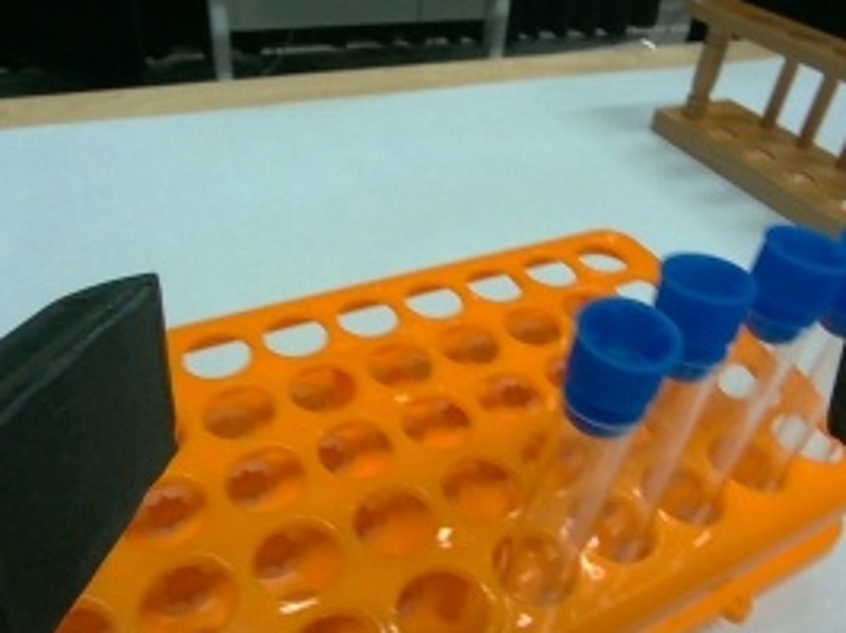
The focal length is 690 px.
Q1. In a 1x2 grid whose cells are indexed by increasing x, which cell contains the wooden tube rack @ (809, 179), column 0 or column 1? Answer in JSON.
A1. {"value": "column 1"}

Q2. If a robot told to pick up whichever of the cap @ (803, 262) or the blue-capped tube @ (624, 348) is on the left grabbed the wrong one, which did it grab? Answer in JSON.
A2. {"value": "the cap"}

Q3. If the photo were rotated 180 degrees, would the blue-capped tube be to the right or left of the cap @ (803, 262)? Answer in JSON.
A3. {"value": "right"}

